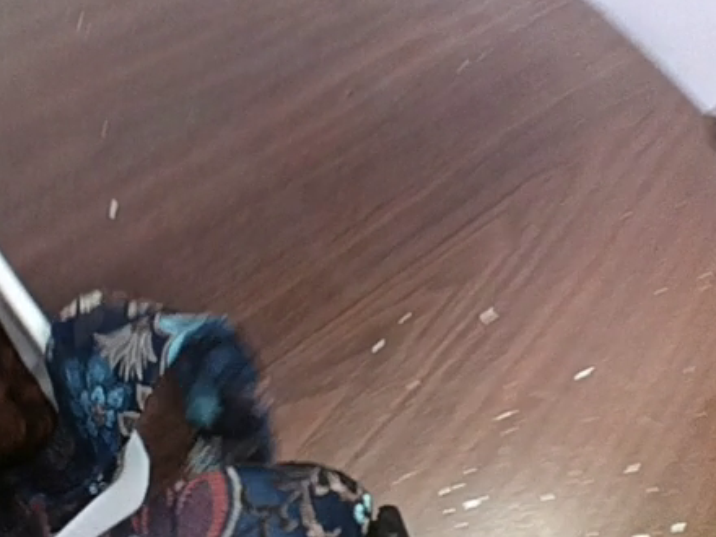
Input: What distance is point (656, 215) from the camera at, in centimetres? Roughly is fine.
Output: 37 centimetres.
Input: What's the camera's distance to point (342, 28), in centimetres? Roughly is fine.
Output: 37 centimetres.
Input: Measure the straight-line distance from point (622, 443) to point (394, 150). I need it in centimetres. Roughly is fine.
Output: 22 centimetres.
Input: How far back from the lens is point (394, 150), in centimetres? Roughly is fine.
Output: 33 centimetres.
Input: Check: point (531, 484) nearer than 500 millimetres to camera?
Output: Yes.
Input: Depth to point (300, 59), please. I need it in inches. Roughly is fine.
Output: 13 inches.
